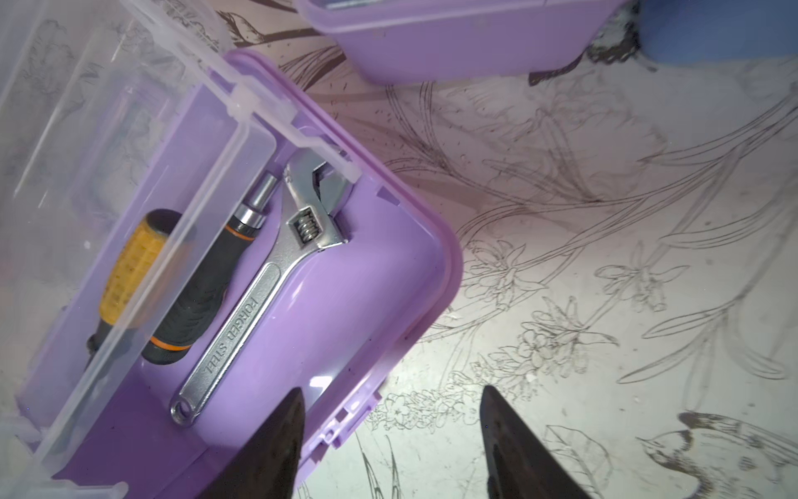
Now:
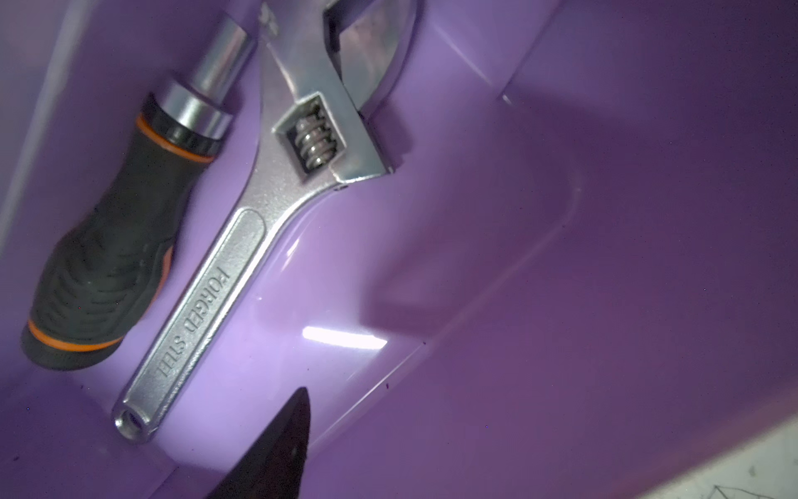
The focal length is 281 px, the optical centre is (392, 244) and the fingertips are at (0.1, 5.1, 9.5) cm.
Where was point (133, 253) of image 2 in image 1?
[211, 290]
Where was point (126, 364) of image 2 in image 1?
[183, 368]
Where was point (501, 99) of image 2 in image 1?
[397, 208]
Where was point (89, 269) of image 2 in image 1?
[189, 300]
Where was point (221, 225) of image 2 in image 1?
[255, 273]
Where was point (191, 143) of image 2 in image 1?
[245, 231]
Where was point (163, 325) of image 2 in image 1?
[213, 337]
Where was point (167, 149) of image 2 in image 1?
[234, 234]
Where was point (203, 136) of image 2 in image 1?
[252, 227]
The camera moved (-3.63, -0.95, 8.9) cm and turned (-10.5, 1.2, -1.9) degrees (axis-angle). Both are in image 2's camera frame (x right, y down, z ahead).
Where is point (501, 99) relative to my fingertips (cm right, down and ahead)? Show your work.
Match in image 1: (397, 208)
Lens distortion: small
With the camera's turn undone = (397, 208) rotated by (10.5, -1.2, 1.9) degrees = (393, 154)
Shift in x = 393 - 501 = -108 px
Pixels from centre = 393 - 392 = 1 px
Depth = (focal length * move right - pixels from centre * move ahead) / shift = (281 * (-3.63) - 1 * 8.9) / (-108) = (-1020.03 - 8.9) / (-108) = -1028.93 / (-108) = 9.5 cm
Right of the camera ~ 3.7 cm
Down from the camera ~ -4.6 cm
From the fingertips = (right, down, depth) - fingertips = (3.7, -4.6, 9.5) - (0.1, 5.1, 9.5) = (3.6, -9.7, 0.0) cm
Would closing now pinch that exact spot? no
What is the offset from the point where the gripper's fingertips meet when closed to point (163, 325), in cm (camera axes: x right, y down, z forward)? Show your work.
Match in image 1: (213, 337)
Lens distortion: small
With the camera's turn undone = (213, 337) rotated by (10.5, -1.2, 1.9) degrees = (210, 278)
Shift in x = 210 - 163 = 47 px
Pixels from centre = 210 - 392 = -182 px
Depth = (focal length * move right - pixels from centre * move ahead) / shift = (281 * (-3.63) - (-182) * 8.9) / 47 = (-1020.03 - (-1619.8)) / 47 = 599.77 / 47 = 12.8 cm
Right of the camera ~ -10.5 cm
Down from the camera ~ 3.5 cm
From the fingertips = (right, down, depth) - fingertips = (-10.5, 3.5, 12.8) - (0.1, 5.1, 9.5) = (-10.6, -1.6, 3.3) cm
Would closing now pinch that exact spot? no
